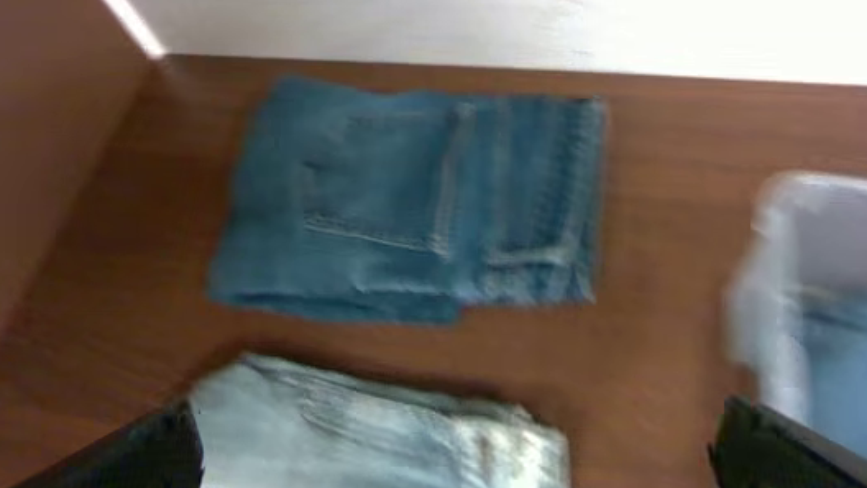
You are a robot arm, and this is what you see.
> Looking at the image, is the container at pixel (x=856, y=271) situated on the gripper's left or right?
right
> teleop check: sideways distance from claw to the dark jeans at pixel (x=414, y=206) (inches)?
left by 1.7
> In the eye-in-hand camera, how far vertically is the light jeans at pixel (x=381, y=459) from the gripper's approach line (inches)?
down by 9.5
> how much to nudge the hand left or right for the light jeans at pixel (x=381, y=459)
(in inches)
left by 2.3
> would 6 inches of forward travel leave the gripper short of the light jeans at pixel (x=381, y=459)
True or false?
True
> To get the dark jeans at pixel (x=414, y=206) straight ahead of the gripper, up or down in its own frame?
down
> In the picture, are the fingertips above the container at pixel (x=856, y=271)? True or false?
False
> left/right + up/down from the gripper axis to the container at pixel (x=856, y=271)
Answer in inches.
right by 11.3 and down by 4.7
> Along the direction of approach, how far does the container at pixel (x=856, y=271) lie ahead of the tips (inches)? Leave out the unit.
10.4
